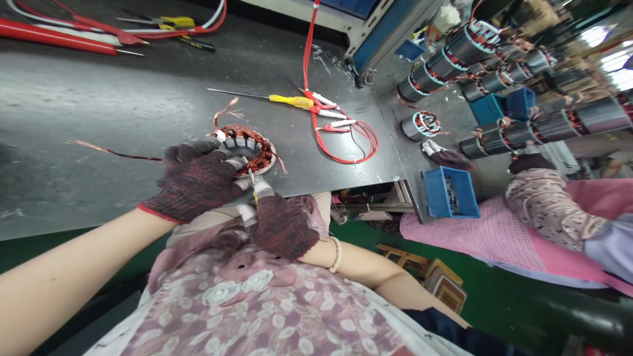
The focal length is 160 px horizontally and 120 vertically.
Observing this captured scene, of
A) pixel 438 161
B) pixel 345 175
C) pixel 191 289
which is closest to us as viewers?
pixel 191 289

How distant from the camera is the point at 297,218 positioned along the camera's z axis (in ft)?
0.798

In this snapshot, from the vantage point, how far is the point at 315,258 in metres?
0.247

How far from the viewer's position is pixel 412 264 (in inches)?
42.42

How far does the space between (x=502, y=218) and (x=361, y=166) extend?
1.633 ft

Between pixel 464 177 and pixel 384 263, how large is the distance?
19.08 inches

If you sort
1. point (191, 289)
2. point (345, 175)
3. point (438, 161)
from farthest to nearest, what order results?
point (438, 161), point (345, 175), point (191, 289)

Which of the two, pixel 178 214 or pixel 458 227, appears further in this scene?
pixel 458 227

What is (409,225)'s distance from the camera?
743 millimetres

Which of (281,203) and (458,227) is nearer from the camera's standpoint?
(281,203)

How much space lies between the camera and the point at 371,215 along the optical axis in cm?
71.5

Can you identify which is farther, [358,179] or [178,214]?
[358,179]

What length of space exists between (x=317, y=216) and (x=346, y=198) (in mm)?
404

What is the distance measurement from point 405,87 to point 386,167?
44.1 centimetres

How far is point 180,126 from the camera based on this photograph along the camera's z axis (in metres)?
0.319

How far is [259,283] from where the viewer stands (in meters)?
0.206

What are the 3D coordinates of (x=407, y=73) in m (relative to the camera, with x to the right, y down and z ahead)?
(0.382, -0.586, 0.644)

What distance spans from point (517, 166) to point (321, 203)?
683 millimetres

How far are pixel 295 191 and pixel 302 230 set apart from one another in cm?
13.4

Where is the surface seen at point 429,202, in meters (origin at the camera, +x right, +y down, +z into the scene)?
(0.350, 0.101, 0.483)

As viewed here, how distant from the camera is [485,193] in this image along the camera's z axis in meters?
0.617

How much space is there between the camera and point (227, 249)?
0.954ft

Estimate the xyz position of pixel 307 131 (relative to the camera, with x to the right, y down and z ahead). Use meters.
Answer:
(-0.022, -0.153, 0.402)
